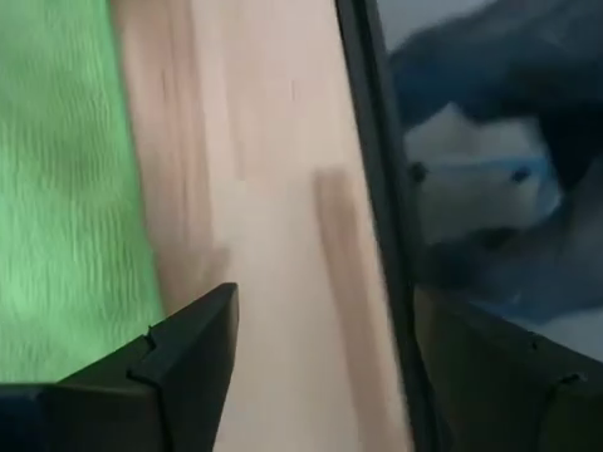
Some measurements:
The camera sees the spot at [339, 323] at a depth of 16 cm.
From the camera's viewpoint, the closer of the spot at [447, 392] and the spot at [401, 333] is the spot at [447, 392].
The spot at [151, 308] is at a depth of 14 cm.
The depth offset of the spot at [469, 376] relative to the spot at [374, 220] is -9 cm.
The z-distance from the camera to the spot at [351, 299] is 16 cm.
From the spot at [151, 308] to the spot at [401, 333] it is 10 cm.
